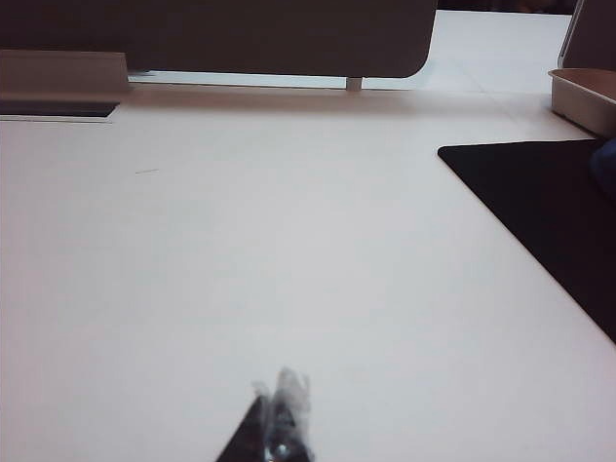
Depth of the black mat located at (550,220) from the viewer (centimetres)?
Around 39.2 cm
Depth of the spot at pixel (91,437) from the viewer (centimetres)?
Around 22.2 cm
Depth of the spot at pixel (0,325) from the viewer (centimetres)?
Around 28.0 cm
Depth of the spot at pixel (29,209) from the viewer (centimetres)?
Around 38.9 cm
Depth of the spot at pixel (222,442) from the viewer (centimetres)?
Around 22.2 cm
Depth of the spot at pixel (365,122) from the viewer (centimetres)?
Around 57.8 cm
